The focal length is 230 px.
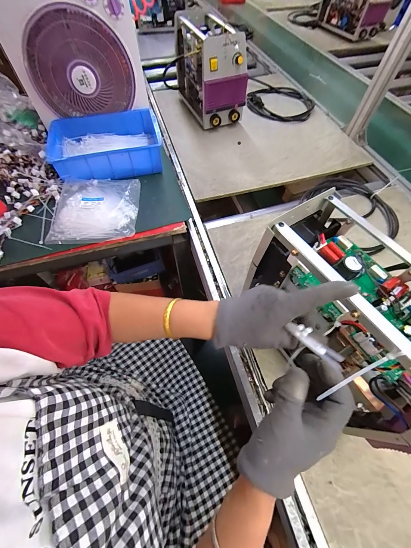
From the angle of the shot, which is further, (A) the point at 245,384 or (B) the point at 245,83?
(B) the point at 245,83

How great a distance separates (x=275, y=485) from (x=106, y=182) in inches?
28.04

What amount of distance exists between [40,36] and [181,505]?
3.785ft

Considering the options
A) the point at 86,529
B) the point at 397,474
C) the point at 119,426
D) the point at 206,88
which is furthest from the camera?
the point at 206,88

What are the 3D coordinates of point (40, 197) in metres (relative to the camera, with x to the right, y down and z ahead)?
(-0.436, -0.203, 0.619)

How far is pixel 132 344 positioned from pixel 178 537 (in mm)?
373

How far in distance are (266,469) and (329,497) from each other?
0.721 feet

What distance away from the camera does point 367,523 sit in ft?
1.12

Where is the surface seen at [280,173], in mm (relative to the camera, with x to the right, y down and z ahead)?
(235, -318, 740)

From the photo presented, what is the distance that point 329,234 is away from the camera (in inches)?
14.19

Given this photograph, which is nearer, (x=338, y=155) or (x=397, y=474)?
(x=397, y=474)

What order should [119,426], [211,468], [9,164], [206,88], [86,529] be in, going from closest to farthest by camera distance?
1. [86,529]
2. [119,426]
3. [211,468]
4. [9,164]
5. [206,88]

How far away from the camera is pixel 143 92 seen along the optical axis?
0.88 meters

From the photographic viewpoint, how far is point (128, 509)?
26.1 cm

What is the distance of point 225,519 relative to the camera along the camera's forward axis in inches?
10.26

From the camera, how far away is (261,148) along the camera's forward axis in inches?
31.55

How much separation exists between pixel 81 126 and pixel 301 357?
0.84 m

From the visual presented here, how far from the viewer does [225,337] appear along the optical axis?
0.29m

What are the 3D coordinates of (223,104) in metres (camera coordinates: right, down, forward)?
(0.059, -0.565, 0.783)

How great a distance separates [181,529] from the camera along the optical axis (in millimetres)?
430

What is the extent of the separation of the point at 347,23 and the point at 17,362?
2102mm

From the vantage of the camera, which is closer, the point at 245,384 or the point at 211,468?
the point at 245,384

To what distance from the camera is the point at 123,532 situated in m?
0.24
